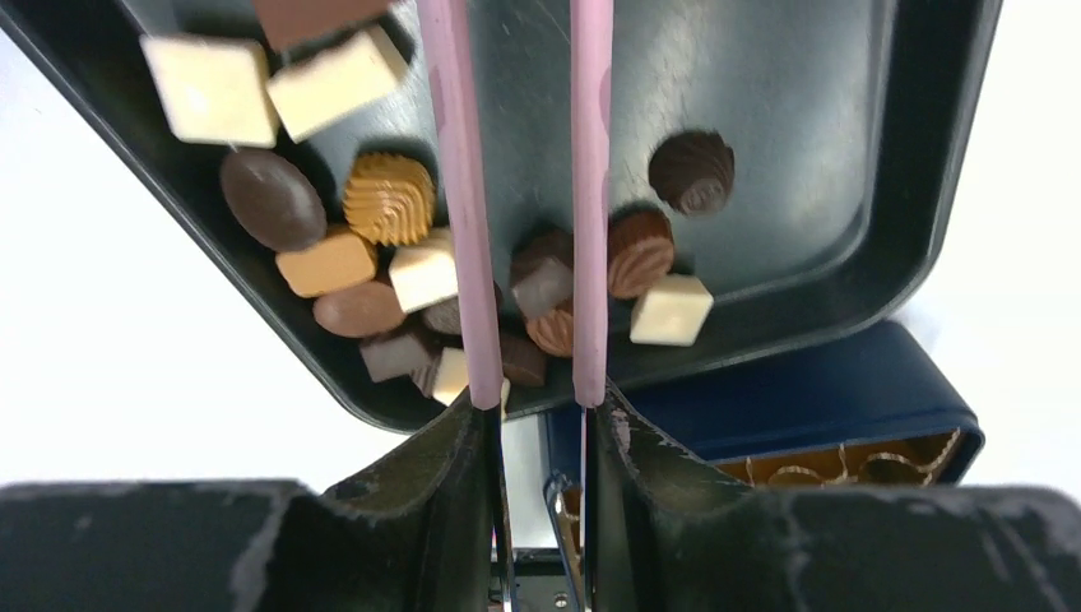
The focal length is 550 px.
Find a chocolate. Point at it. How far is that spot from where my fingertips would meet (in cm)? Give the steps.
Where the fingertips would meet: at (542, 377), depth ≈ 14.9 cm
Chocolate: at (272, 198), depth ≈ 17.0 cm
Forward = object depth - fingertip depth = 17.0 - 14.9 = 2.1 cm
Right of the fingertips ≈ -8.4 cm
Down from the fingertips ≈ -5.3 cm
Distance = sqrt(forward^2 + right^2 + down^2) = sqrt(2.1^2 + (-8.4)^2 + (-5.3)^2) = 10.2 cm
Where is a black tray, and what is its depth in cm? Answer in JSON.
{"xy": [831, 83], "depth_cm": 17.9}
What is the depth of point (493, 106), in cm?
17.6
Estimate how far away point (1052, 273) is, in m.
0.24
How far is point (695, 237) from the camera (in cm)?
21.6
